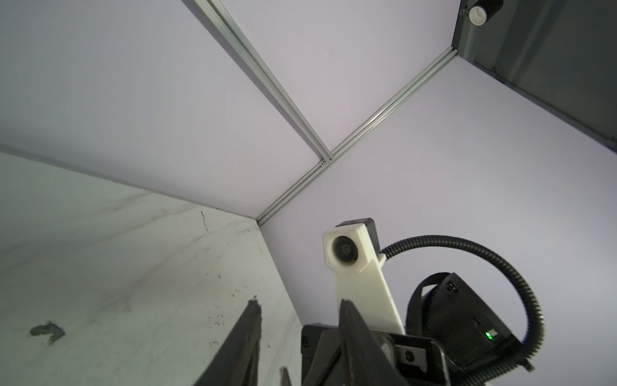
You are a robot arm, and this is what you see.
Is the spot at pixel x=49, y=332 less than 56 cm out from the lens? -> Yep.
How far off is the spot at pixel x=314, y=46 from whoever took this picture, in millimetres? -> Approximately 488 mm.
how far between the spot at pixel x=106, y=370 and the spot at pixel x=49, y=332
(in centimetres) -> Approximately 8.1 cm.
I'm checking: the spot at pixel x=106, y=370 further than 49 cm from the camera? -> Nope.
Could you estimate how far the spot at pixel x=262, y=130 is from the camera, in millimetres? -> Approximately 608 mm.
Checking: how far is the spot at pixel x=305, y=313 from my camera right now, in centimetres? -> Approximately 77.9 cm.
